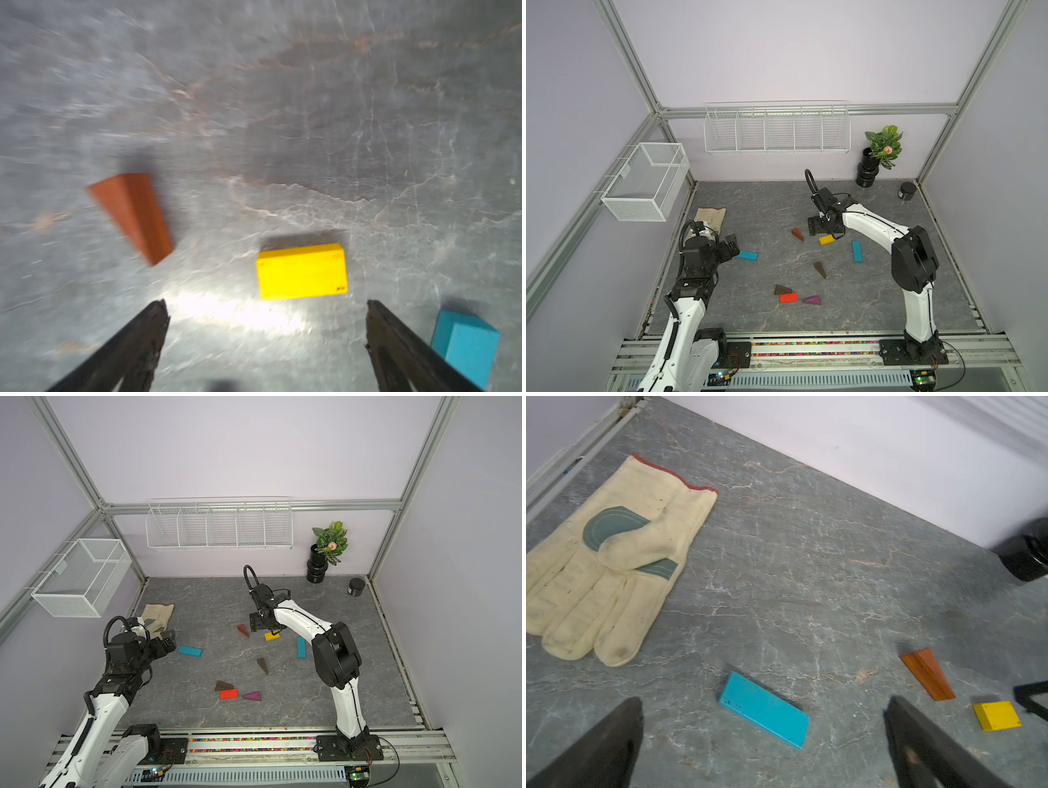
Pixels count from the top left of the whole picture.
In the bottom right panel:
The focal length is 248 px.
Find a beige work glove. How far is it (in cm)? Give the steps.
Location: (606, 567)
Endpoints: (549, 653), (653, 465)
Size in pixels = √((653 - 549)² + (653 - 465)²) = 215 px
True size ≈ 24.7 cm
Depth = focal length · true size / size in pixels = 248 · 24.7 / 215 = 28.5 cm
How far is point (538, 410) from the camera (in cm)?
31.8
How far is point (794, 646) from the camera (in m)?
0.300
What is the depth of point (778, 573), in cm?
34.5
